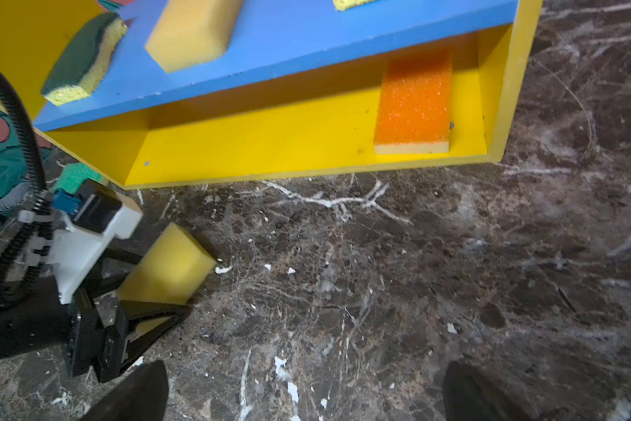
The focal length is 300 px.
If the image is cropped to the columns between its left edge and the green sponge at (79, 69)'s center, is the yellow sponge at (190, 35)'s center inside the crop?
no
If the left half of the photo were blacked out, could you still see the yellow sponge at (190, 35)?
no
Putting the orange sponge at (412, 125) and the green sponge at (79, 69) in a lunchbox without changing their sideways order in the image, on which side does the orange sponge at (412, 125) end up: left or right?
right
Scanning upward from the bottom edge of the image, which of the orange sponge at (412, 125) or the yellow sponge at (190, 35) do you hit first?
the orange sponge
Compared with the right side of the image, does the left side show less or more of the orange sponge at (412, 125)?
less
